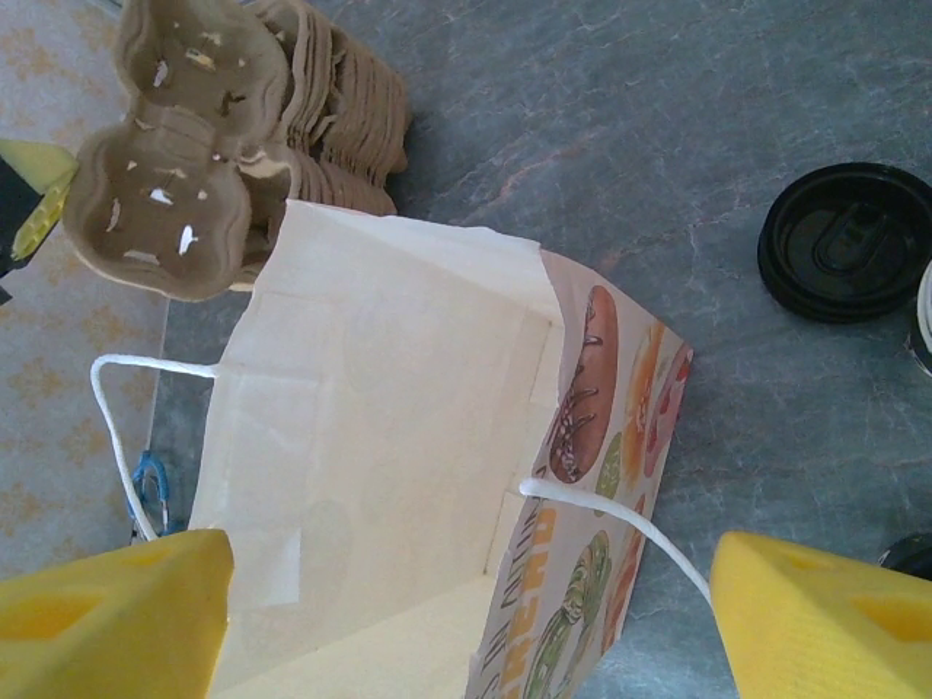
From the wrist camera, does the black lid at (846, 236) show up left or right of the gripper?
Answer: right
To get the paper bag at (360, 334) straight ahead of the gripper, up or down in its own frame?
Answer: down
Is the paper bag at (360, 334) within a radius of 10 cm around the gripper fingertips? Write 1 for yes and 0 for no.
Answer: 0
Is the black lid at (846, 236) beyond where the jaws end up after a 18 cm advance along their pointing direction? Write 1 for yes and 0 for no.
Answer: 1
